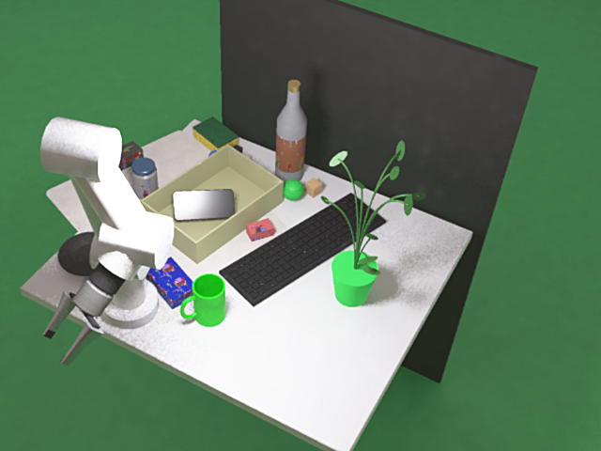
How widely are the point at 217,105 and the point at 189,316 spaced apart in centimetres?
215.1

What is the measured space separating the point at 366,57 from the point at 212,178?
51.1 cm

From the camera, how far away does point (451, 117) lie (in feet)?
7.103

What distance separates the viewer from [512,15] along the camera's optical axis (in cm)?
455.7

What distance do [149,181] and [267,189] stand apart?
0.302 m

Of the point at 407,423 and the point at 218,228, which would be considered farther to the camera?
the point at 407,423

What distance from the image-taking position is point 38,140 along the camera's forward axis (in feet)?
12.023

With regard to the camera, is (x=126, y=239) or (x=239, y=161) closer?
(x=126, y=239)

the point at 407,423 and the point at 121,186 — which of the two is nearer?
the point at 121,186

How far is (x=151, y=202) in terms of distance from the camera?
6.870ft

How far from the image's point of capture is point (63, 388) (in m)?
2.817

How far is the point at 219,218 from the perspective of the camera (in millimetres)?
2106

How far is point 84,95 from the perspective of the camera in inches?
153.37

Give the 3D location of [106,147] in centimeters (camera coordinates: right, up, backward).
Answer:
(-33.1, 13.2, -144.1)

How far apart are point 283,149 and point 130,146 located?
0.419 metres

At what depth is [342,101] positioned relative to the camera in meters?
2.309

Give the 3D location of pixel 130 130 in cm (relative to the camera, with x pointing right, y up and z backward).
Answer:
(-75.6, 42.3, -374.3)
